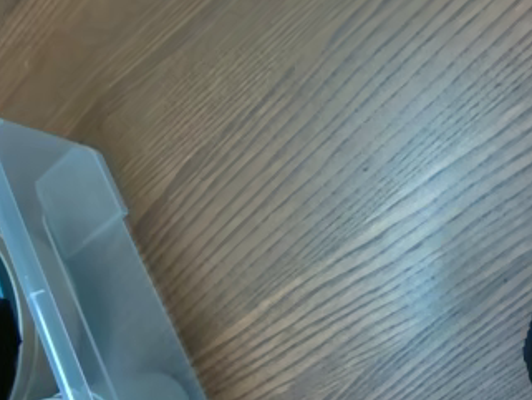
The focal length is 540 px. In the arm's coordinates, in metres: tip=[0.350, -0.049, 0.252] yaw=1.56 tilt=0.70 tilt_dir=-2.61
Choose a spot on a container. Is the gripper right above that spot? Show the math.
Container: at (87, 269)
Spot straight below the gripper: (435, 248)
Gap right in the image ≈ -0.272 m
Gap up in the image ≈ -0.024 m
Image right, in the arm's axes = (cos(yaw), sin(yaw)) = (cos(1.56), sin(1.56)) = (0.011, 1.000)
Image up, in the arm's axes = (-sin(yaw), cos(yaw)) = (-1.000, 0.011)
Move = gap right × image right + gap up × image up = -0.272 × (0.011, 1.000) + (-0.024) × (-1.000, 0.011) = (0.021, -0.272) m
New position = tip + move = (0.350, -0.049) + (0.021, -0.272) = (0.371, -0.321) m
Length of the move = √(0.021² + (-0.272)²) = 0.273 m
Lined up (within 0.02 m)? 0.273 ≥ 0.02, so no
